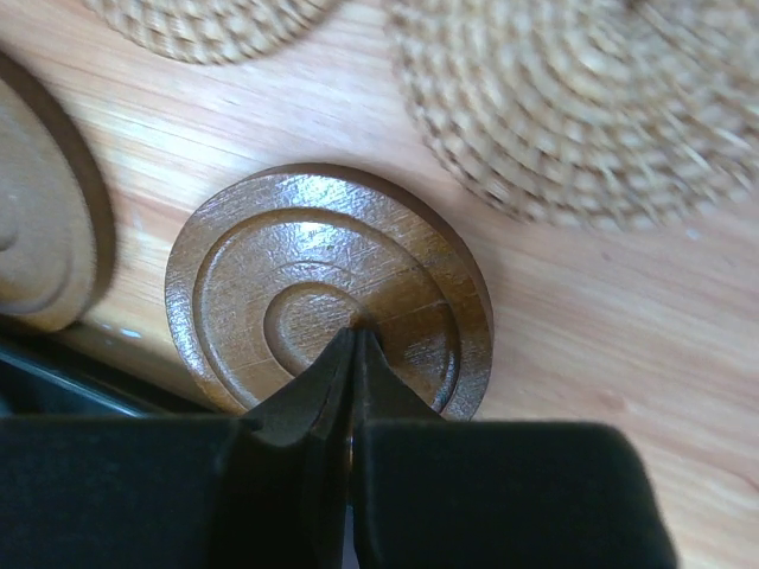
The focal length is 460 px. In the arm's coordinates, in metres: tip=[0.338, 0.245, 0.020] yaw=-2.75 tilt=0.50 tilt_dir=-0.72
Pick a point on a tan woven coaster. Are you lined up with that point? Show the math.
Tan woven coaster: pixel (599, 113)
Spot straight below the gripper: (361, 332)
Error right in the image ≈ 0.060 m
Error up in the image ≈ 0.072 m
Image right, in the arm's axes = (cos(yaw), sin(yaw)) = (cos(-2.75), sin(-2.75)) = (-0.924, -0.382)
Image up, in the arm's axes = (-sin(yaw), cos(yaw)) = (0.382, -0.924)
Move = error right × image right + error up × image up = 0.060 × (-0.924, -0.382) + 0.072 × (0.382, -0.924) = (-0.028, -0.089) m
Goal = tip + move = (0.338, 0.245) + (-0.028, -0.089) = (0.310, 0.156) m
Length of the move = √((-0.028)² + (-0.089)²) = 0.093 m
Lined up (within 0.02 m)? 0.093 ≥ 0.02, so no
